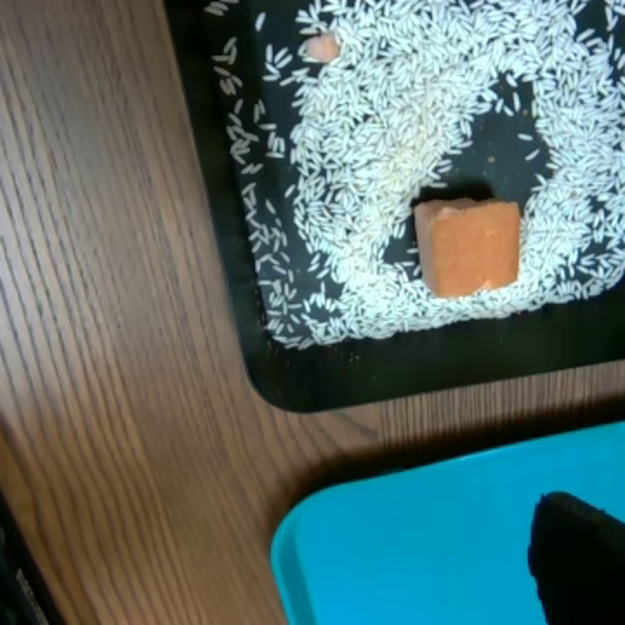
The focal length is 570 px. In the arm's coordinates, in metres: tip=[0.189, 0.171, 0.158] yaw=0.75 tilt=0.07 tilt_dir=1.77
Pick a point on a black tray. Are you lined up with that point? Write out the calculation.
Black tray: at (617, 327)
Where the gripper would land: (250, 249)
Error right in the image ≈ 0.172 m
Error up in the image ≈ -0.036 m
Image right, in the arm's axes = (cos(yaw), sin(yaw)) = (cos(0.75), sin(0.75)) = (0.732, 0.682)
Image up, in the arm's axes = (-sin(yaw), cos(yaw)) = (-0.682, 0.732)
Move = error right * image right + error up * image up = 0.172 * (0.732, 0.682) + (-0.036) * (-0.682, 0.732) = (0.150, 0.091) m
Goal = tip + move = (0.189, 0.171) + (0.150, 0.091) = (0.339, 0.262) m
Distance to move = sqrt(0.150^2 + 0.091^2) = 0.175 m
Lined up (within 0.02 m)? 0.175 >= 0.02, so no
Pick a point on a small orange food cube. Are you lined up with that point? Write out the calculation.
Small orange food cube: at (466, 228)
Where the gripper would land: (250, 249)
Error right in the image ≈ 0.084 m
Error up in the image ≈ 0.016 m
Image right, in the arm's axes = (cos(yaw), sin(yaw)) = (cos(0.75), sin(0.75)) = (0.732, 0.682)
Image up, in the arm's axes = (-sin(yaw), cos(yaw)) = (-0.682, 0.732)
Move = error right * image right + error up * image up = 0.084 * (0.732, 0.682) + 0.016 * (-0.682, 0.732) = (0.051, 0.069) m
Goal = tip + move = (0.189, 0.171) + (0.051, 0.069) = (0.240, 0.240) m
Distance to move = sqrt(0.051^2 + 0.069^2) = 0.086 m
Lined up (within 0.02 m)? 0.086 >= 0.02, so no
